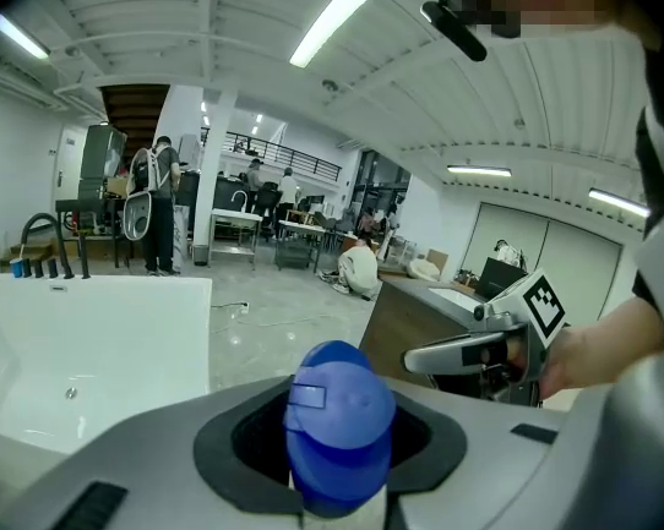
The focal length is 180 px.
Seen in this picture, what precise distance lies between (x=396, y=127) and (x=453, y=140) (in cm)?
100.8

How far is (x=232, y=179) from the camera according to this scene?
8.812 ft

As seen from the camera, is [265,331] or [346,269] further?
[346,269]

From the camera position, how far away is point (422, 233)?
198.44 inches

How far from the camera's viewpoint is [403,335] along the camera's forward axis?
0.647m

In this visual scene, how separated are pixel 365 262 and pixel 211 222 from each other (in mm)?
2289

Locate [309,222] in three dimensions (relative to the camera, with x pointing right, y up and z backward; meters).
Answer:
(-0.444, 0.854, -3.632)

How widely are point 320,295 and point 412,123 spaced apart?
3.123 meters

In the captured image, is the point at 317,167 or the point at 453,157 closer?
the point at 453,157

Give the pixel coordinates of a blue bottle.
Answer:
[338,426]

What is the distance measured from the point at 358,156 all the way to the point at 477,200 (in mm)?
3598

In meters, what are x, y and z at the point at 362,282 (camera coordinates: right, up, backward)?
(0.425, -0.240, -2.591)

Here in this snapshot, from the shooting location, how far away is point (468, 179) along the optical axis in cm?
375.9

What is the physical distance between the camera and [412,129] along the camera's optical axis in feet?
8.970

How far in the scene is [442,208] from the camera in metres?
4.589

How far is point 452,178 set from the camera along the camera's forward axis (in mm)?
4046

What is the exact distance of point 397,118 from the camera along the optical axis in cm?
255.8

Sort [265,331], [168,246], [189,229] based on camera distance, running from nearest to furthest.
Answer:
[265,331] < [168,246] < [189,229]
